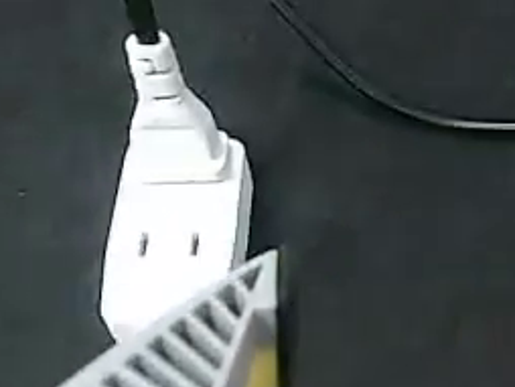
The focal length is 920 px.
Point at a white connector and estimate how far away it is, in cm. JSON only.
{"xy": [179, 231], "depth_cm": 20.8}
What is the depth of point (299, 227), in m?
0.23
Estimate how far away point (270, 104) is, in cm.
25.2
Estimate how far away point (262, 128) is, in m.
0.25
